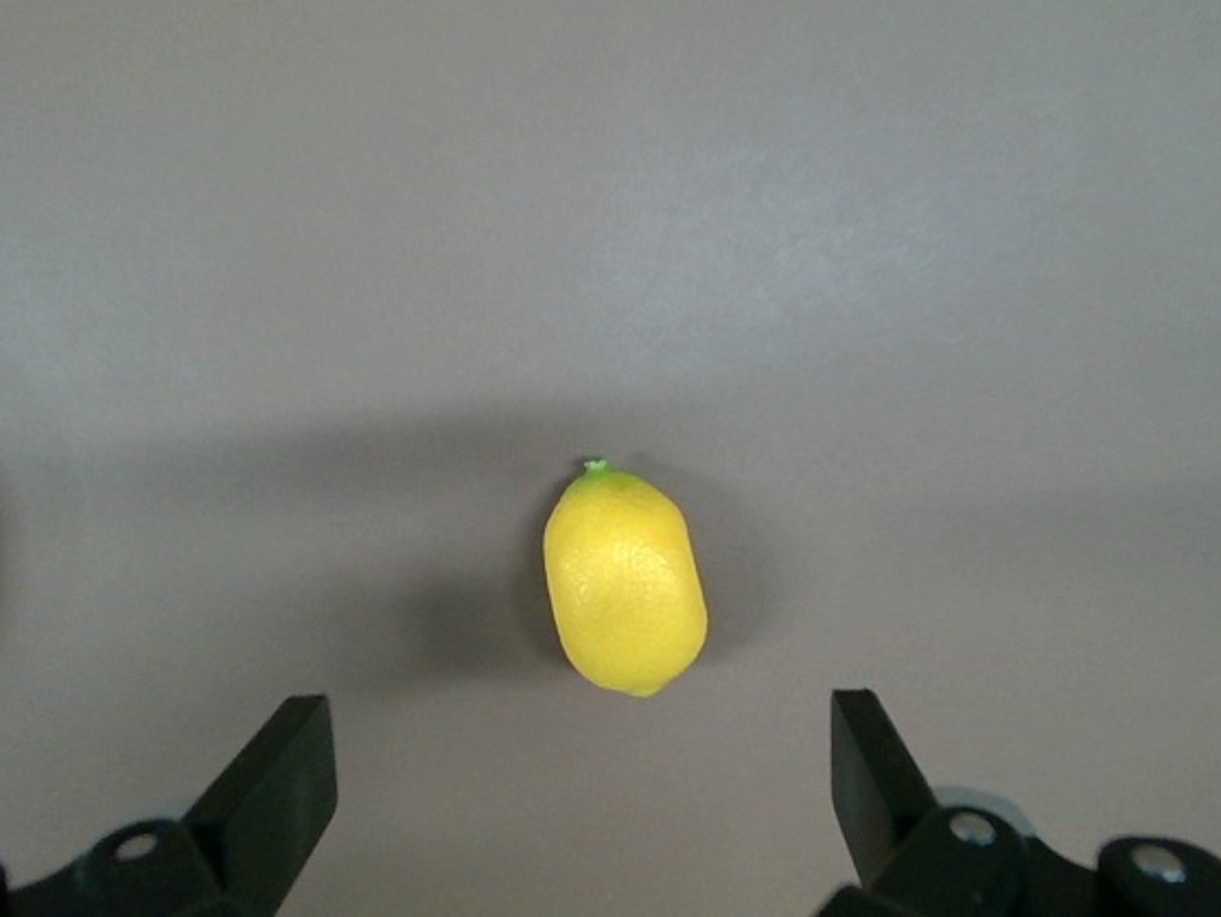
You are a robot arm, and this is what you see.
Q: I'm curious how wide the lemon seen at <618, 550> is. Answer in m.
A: Approximately 0.053 meters.
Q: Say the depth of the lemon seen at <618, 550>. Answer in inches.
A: About 11.8 inches.
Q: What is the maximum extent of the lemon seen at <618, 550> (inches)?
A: About 3.5 inches.
